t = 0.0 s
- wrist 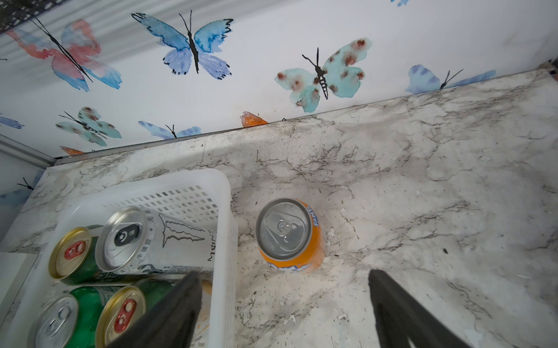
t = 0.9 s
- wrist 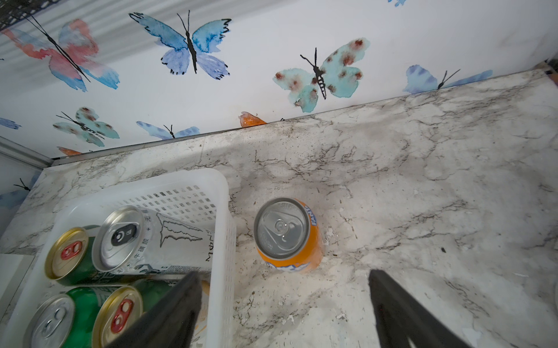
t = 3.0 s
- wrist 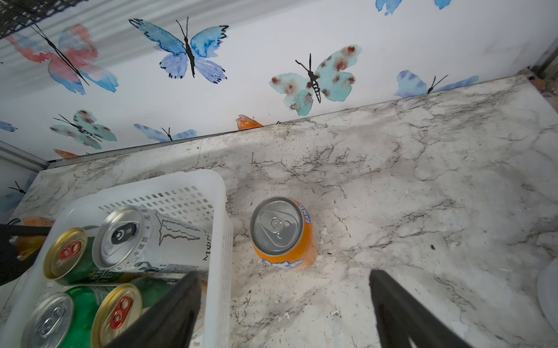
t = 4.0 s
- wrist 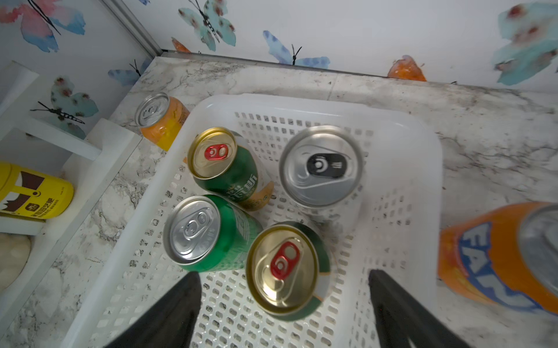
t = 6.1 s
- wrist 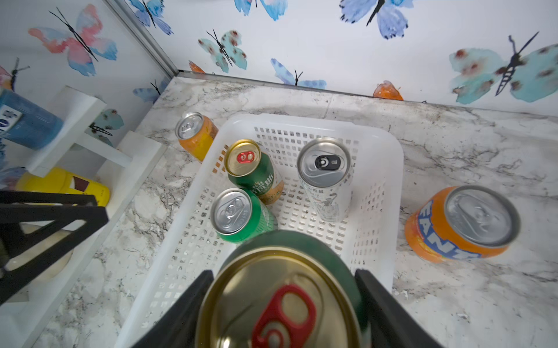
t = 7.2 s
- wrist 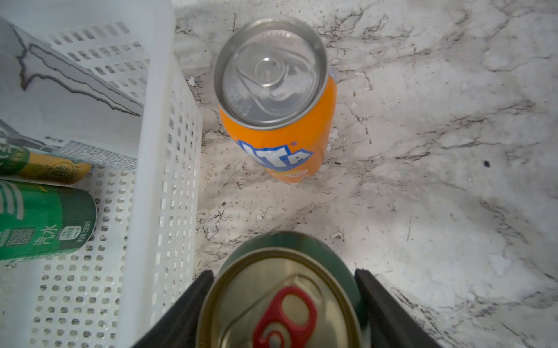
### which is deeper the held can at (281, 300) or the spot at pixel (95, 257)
the spot at pixel (95, 257)

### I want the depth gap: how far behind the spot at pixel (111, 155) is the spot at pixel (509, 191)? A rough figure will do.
25 millimetres

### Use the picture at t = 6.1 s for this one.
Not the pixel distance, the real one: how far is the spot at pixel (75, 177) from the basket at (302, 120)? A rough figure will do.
448 millimetres

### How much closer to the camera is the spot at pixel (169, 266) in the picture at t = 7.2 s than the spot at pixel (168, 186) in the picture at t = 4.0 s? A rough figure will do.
71 millimetres

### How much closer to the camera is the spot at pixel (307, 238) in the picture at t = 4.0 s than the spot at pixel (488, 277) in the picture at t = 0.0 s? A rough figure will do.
74 millimetres

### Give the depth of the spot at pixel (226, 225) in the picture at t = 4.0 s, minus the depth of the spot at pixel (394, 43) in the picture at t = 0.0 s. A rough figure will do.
-117 millimetres

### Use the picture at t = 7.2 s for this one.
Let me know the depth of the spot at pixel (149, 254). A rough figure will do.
95 millimetres

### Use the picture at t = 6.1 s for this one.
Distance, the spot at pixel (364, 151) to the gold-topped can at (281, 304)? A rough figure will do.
243 millimetres

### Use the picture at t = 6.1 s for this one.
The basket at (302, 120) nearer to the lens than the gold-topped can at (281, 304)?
no

